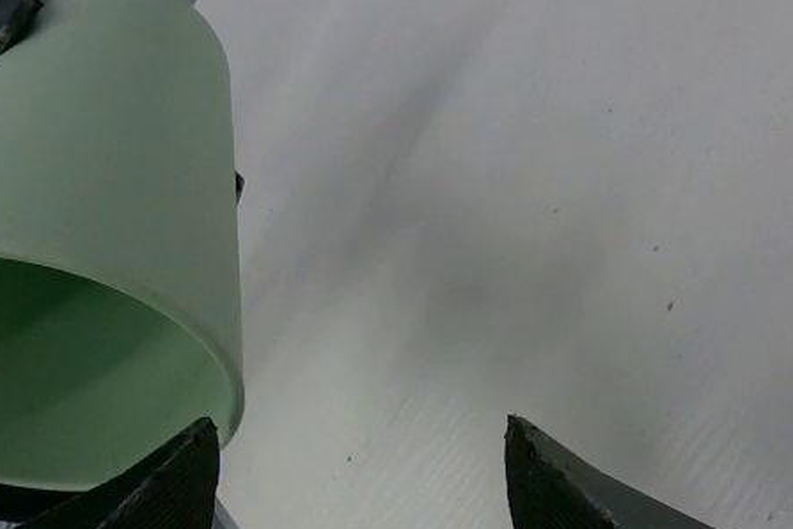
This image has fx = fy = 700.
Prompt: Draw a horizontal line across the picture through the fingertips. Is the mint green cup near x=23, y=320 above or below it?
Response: In the picture, the mint green cup near x=23, y=320 is above the fingertips.

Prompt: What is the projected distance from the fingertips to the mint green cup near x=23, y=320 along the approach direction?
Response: The forward distance from the fingertips along the gripper's pointing direction to the mint green cup is 3.9 cm.

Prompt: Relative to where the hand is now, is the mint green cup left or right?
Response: The mint green cup is positioned to the gripper's left.

